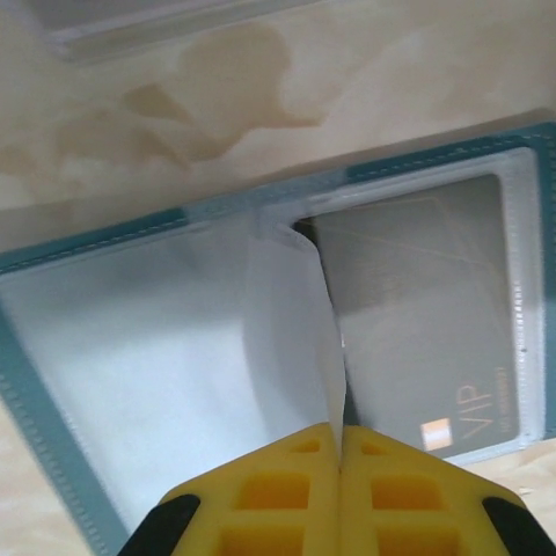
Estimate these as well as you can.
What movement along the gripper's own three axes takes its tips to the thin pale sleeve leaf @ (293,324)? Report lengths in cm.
1.3 centimetres left, 0.5 centimetres up and 4.1 centimetres forward.
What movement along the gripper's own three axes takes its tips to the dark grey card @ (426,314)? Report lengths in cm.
2.4 centimetres right, 0.7 centimetres up and 4.4 centimetres forward.
